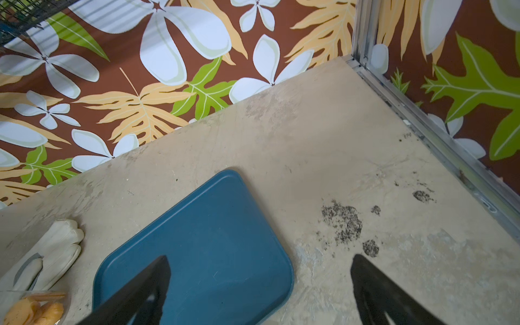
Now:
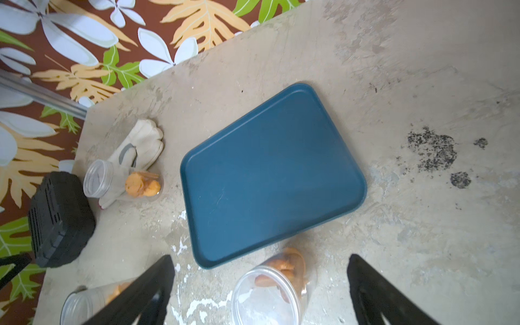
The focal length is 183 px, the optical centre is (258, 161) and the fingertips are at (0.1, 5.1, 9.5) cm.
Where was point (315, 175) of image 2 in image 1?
[245, 264]
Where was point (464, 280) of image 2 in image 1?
out of view
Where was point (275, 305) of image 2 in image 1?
out of view
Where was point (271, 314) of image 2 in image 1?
out of view
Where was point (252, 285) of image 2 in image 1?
out of view
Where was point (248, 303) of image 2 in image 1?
out of view
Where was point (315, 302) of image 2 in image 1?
out of view
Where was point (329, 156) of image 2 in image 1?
[256, 241]
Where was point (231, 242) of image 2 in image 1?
out of view
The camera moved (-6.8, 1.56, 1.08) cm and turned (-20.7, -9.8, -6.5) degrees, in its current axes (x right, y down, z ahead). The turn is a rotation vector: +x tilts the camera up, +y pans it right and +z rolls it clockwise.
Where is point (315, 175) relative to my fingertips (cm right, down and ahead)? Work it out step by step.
In image 1: (245, 264)
Lens distortion: small
Without the rotation = (245, 264) rotated by (20.7, 9.8, 6.5) degrees = (270, 189)
Disparity in x = 270 - 315 = -45 px
Pixels from centre = 270 - 258 = 12 px
Depth = (focal length × move right - pixels from centre × move ahead) / disparity = (183 × (-6.8) - 12 × 1.08) / (-45) = (-1244.4 - 12.96) / (-45) = -1257.36 / (-45) = 27.9 cm
Right of the camera = (x - centre x) × depth / focal length = (315 - 258) × 27.9 / 183 = 8.7 cm
Down from the camera = (y - centre y) × depth / focal length = (175 - 161) × 27.9 / 183 = 2.1 cm
From the fingertips = (right, down, depth) - fingertips = (8.7, 2.1, 27.9) - (0.1, 5.1, 9.5) = (8.6, -3.0, 18.4) cm
If I closed now, would that point be between the fingertips? no
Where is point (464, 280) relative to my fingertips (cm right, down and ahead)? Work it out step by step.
In image 1: out of view, so can't triangulate
Depth by eye ≈ 19.8 cm
Right of the camera ≈ 22.4 cm
Down from the camera ≈ 12.1 cm
From the fingertips = (right, down, depth) - fingertips = (22.4, 12.1, 19.8) - (0.1, 5.1, 9.5) = (22.3, 7.0, 10.3) cm
If I closed now, would that point be between the fingertips? no
